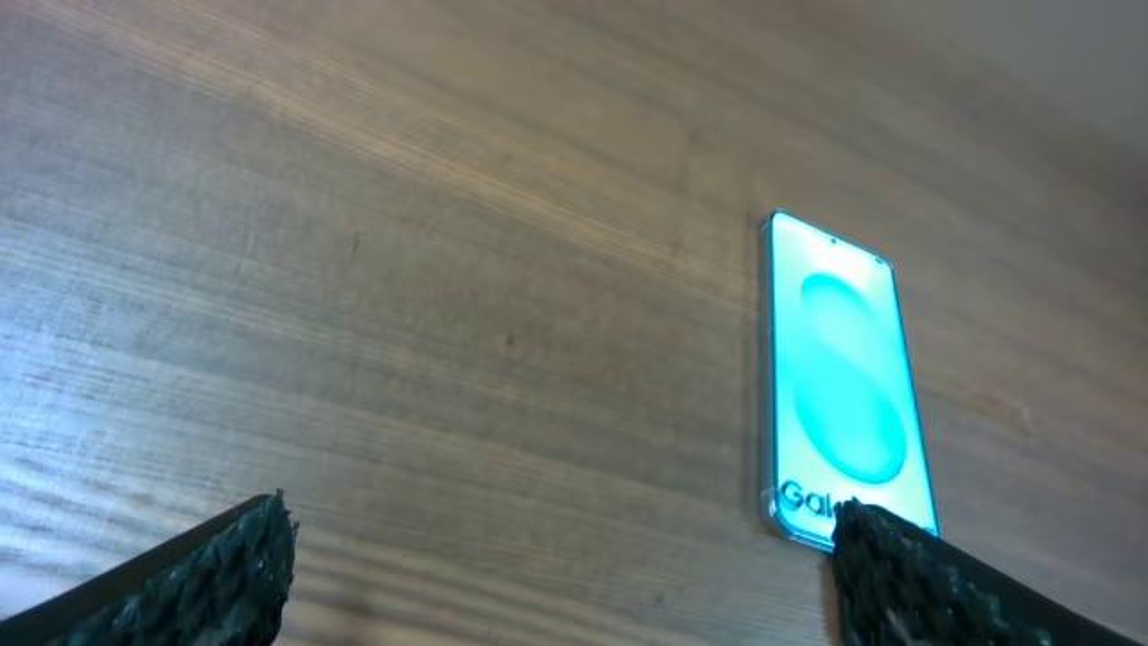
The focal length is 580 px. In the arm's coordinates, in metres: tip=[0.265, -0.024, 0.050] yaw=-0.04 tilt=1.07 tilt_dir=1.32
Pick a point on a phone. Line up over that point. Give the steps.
Phone: pixel (843, 440)
Spot straight below the gripper: (477, 587)
Gap right in the image ≈ 0.128 m
Gap up in the image ≈ 0.056 m
Image right, in the arm's axes = (cos(yaw), sin(yaw)) = (cos(-0.04), sin(-0.04)) = (0.999, -0.040)
Image up, in the arm's axes = (-sin(yaw), cos(yaw)) = (0.040, 0.999)
Move = gap right × image right + gap up × image up = 0.128 × (0.999, -0.040) + 0.056 × (0.040, 0.999) = (0.130, 0.051) m
New position = tip + move = (0.265, -0.024) + (0.130, 0.051) = (0.395, 0.027) m
Length of the move = √(0.130² + 0.051²) = 0.140 m
Lined up before moving (within 0.02 m)? 0.140 ≥ 0.02, so no
